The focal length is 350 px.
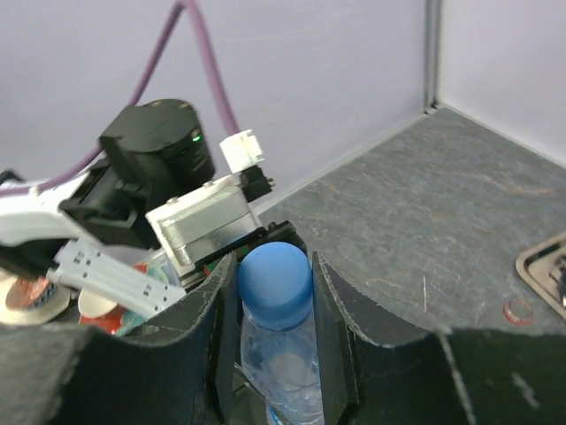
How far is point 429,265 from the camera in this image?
63.2 cm

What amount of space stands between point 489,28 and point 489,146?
0.241m

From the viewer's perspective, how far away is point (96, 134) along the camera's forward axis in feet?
2.089

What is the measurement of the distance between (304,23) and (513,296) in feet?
2.038

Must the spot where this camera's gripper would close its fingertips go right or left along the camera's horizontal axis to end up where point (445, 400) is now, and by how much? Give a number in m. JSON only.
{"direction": "right", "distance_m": 0.016}

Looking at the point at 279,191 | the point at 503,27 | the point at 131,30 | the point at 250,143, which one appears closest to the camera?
the point at 250,143

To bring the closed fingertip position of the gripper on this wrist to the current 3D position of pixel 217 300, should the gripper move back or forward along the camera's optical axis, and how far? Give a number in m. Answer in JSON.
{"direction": "back", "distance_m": 0.055}

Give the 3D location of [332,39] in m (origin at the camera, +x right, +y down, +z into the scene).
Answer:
(0.109, -0.368, 0.728)

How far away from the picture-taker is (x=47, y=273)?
0.455 meters

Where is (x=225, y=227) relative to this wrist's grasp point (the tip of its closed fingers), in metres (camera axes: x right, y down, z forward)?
(-0.025, -0.014, 0.017)

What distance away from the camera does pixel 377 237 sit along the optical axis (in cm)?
70.2

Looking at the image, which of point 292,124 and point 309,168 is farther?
point 309,168

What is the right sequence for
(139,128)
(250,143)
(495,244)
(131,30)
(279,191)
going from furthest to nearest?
(279,191)
(495,244)
(131,30)
(139,128)
(250,143)

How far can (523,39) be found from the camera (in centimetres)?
64.9

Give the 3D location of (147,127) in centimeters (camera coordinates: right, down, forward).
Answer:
(-8.9, -5.7, 22.9)

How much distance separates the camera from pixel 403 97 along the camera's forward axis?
915 mm

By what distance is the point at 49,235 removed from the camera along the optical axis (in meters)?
0.371

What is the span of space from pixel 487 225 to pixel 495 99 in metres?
0.318

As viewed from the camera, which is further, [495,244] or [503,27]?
[503,27]

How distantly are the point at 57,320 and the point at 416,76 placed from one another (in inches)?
41.58

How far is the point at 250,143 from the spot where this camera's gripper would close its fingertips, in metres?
0.065

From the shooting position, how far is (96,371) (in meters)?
0.031

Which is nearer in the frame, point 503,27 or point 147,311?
point 147,311

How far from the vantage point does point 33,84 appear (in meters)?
0.549

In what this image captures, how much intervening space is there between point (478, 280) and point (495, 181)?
23.6 centimetres

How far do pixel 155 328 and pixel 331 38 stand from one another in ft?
2.528

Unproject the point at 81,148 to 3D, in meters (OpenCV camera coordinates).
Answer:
(-0.372, -0.121, 0.639)
